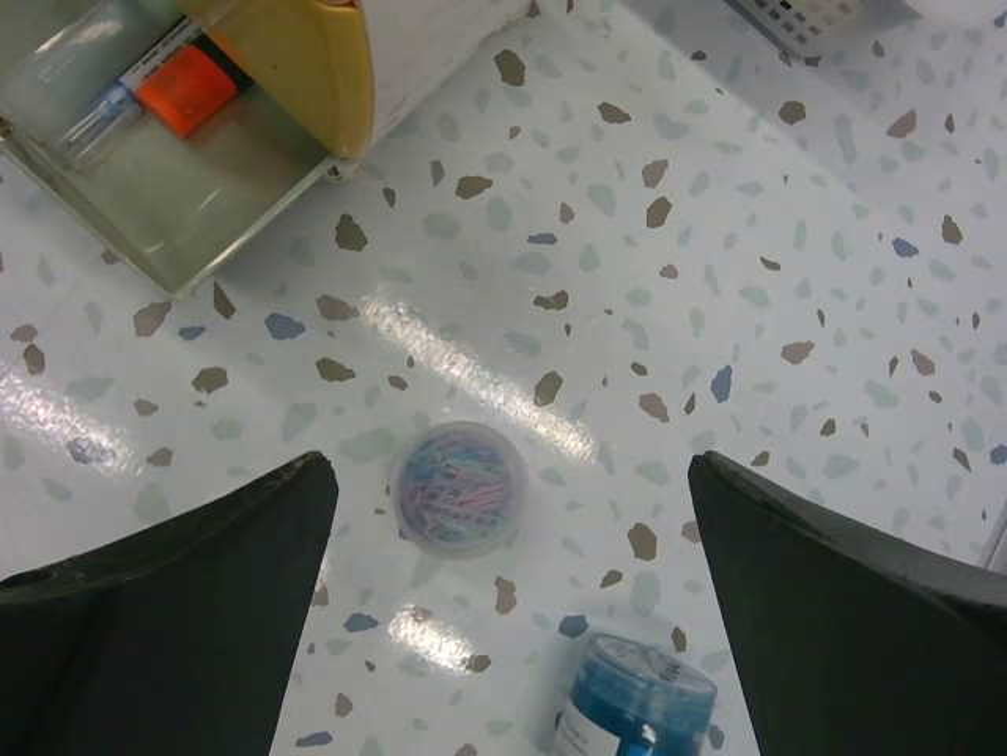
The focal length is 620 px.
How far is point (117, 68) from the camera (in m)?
0.263
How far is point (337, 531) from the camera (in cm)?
30.2
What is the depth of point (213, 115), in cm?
27.5
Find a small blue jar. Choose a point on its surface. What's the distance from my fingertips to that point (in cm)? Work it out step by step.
Where the fingertips would meet: pixel (510, 462), depth ~ 14.9 cm
Small blue jar: pixel (638, 701), depth ~ 26.9 cm
Ahead = object depth - fingertip depth = 26.9 - 14.9 = 12.0 cm
Right of the fingertips ~ 5.5 cm
Down from the fingertips ~ 11.9 cm
Total distance = sqrt(ahead**2 + right**2 + down**2) = sqrt(12.0**2 + 5.5**2 + 11.9**2) = 17.8 cm
